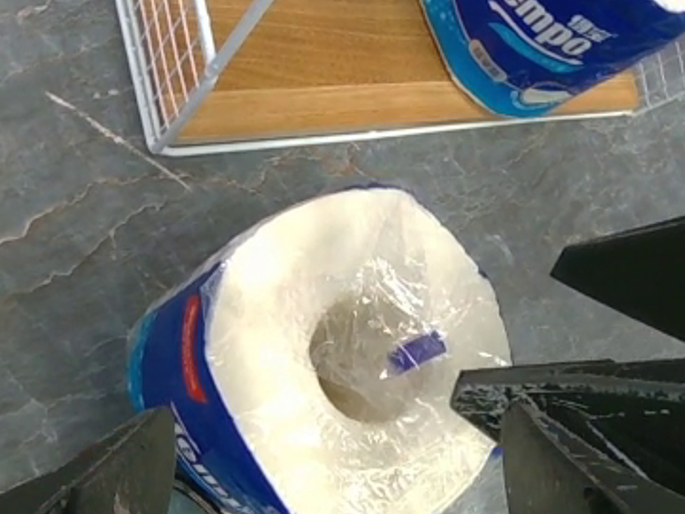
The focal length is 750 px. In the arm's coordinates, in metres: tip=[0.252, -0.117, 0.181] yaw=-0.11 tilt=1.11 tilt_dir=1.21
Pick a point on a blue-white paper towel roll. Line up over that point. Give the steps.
Blue-white paper towel roll: at (310, 349)
Where the gripper would land: (241, 430)
Offset right in the picture ≈ 0.021 m
Offset up in the picture ≈ 0.025 m
Picture right, in the arm's axes = (cos(yaw), sin(yaw)) = (cos(-0.11), sin(-0.11)) = (0.994, -0.110)
Picture up, in the arm's axes = (-sin(yaw), cos(yaw)) = (0.110, 0.994)
Move = offset right * picture right + offset up * picture up = 0.021 * (0.994, -0.110) + 0.025 * (0.110, 0.994) = (0.024, 0.023) m
Goal = tip + move = (0.252, -0.117) + (0.024, 0.023) = (0.276, -0.094) m
Length of the move = sqrt(0.024^2 + 0.023^2) = 0.033 m
Lined up to begin with (within 0.02 m)? 0.033 >= 0.02, so no
